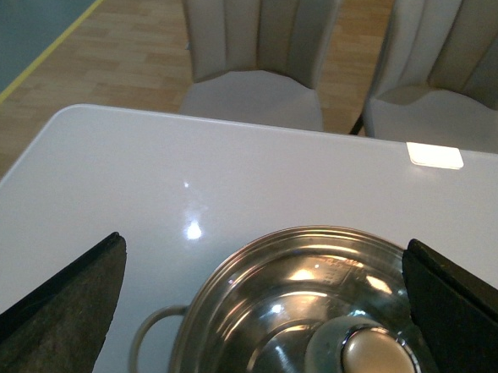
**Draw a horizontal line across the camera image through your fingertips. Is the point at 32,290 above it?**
No.

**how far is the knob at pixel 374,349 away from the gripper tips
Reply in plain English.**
5.5 inches away.

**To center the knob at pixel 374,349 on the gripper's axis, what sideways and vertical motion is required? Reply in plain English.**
You'd move 2.9 inches to the right and 4.4 inches down.

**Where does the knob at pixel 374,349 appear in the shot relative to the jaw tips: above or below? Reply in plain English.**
In the shot, the knob at pixel 374,349 is below the jaw tips.

